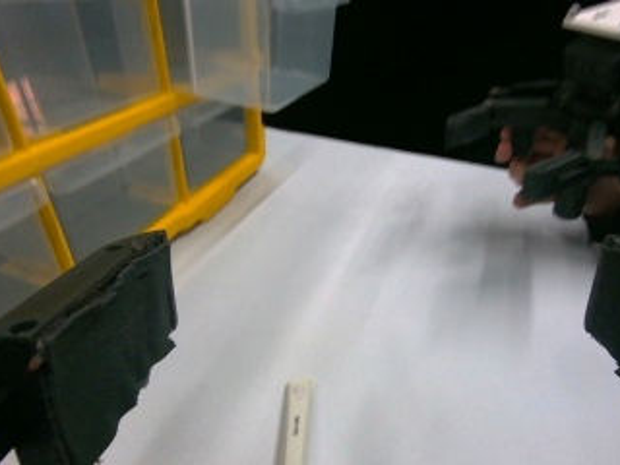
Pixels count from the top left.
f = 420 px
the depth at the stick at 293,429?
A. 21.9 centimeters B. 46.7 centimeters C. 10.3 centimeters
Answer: A.
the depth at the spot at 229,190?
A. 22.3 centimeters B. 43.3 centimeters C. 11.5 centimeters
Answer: B.
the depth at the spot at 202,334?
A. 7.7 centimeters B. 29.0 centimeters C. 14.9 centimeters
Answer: B.
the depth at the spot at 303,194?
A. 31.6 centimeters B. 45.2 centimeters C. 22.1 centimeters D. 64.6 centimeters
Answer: B.
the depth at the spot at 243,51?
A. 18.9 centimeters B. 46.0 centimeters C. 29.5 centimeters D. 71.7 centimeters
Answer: C.
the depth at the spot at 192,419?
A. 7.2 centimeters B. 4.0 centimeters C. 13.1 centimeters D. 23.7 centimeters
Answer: D.
